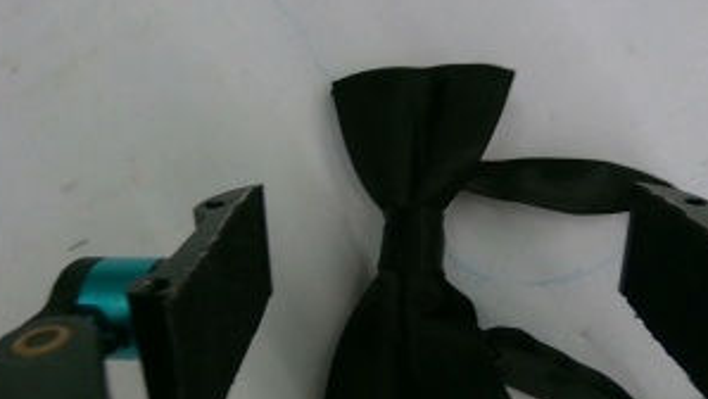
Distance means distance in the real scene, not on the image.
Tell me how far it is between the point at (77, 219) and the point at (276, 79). Approx. 6.2cm.
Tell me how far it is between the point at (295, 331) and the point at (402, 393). Approx. 3.2cm.
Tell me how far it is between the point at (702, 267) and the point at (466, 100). Approx. 6.5cm.
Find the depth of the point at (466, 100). Approx. 12.4cm.
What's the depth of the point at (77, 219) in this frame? Approx. 13.6cm.
